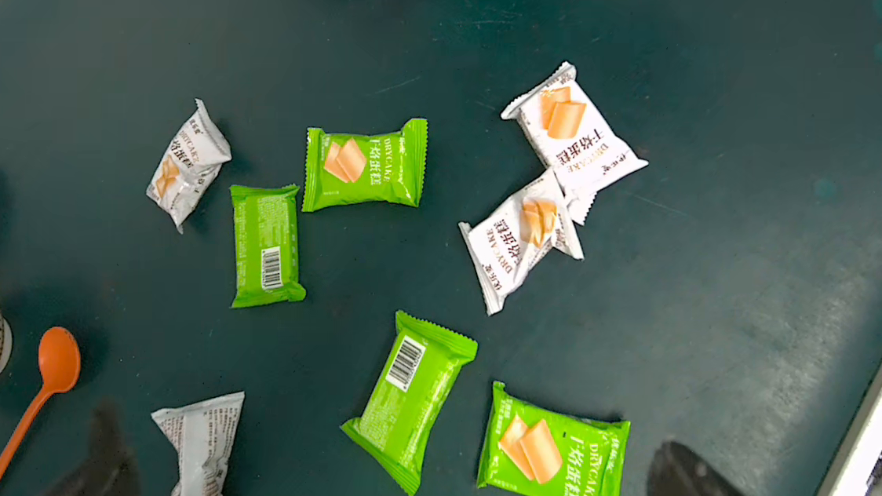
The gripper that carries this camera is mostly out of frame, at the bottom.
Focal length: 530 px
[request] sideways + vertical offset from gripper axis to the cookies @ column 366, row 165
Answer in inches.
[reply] left: 0.7 inches / down: 2.5 inches
